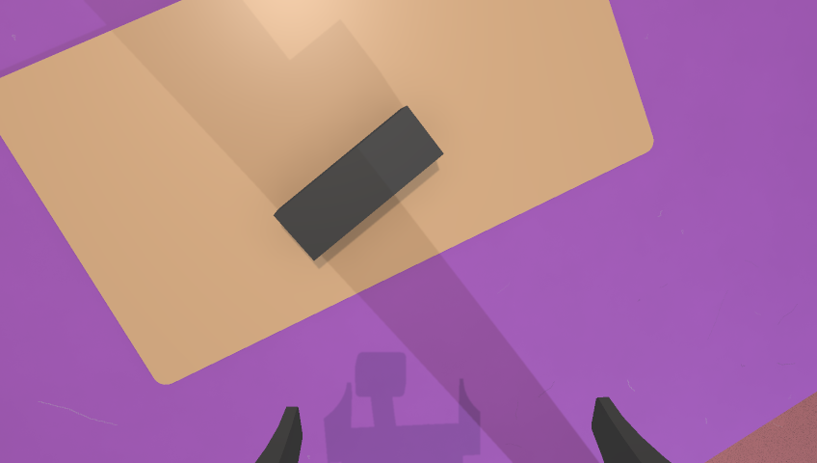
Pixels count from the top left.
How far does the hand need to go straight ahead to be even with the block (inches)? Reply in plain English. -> Only counting the approach direction, the block is forward of the fingertip plane by 9.1 inches.
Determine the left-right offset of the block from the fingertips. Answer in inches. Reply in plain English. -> The horizontal offset in the image from the tool tip to the block is 1.6 inches left.
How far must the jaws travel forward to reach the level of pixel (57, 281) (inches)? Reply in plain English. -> The axial distance from the jaws to pixel (57, 281) is 8.5 inches.
